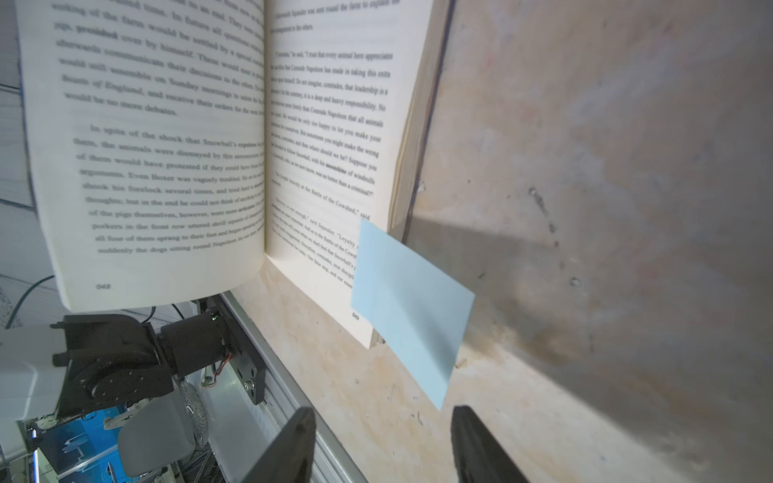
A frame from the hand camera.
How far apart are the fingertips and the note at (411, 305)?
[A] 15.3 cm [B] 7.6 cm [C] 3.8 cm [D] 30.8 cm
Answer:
C
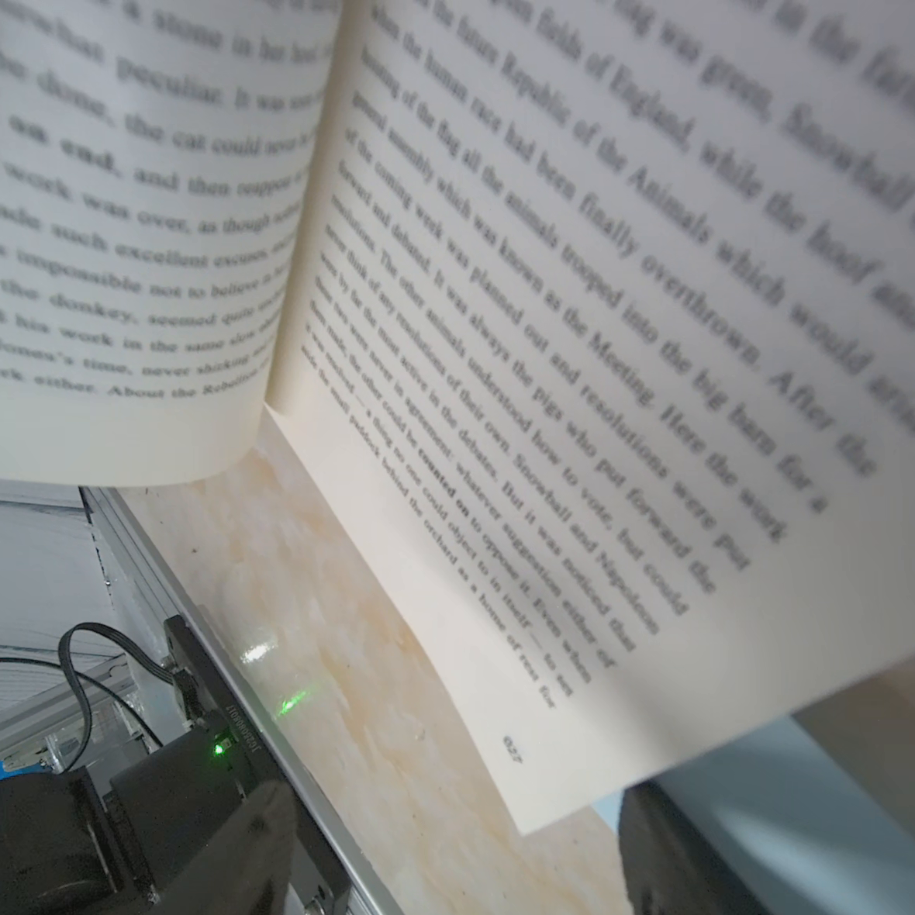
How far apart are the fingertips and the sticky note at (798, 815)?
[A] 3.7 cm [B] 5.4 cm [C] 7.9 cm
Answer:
B
